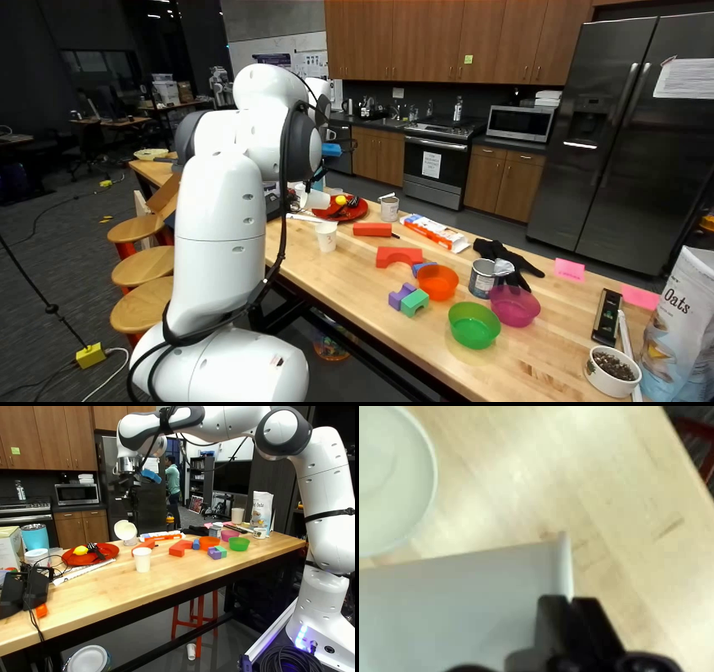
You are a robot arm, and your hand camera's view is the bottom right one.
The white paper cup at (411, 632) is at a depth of 165 mm.
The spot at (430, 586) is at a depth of 172 mm.
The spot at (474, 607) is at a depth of 163 mm.
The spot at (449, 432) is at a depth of 373 mm.
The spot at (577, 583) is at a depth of 430 mm.
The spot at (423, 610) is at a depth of 167 mm.
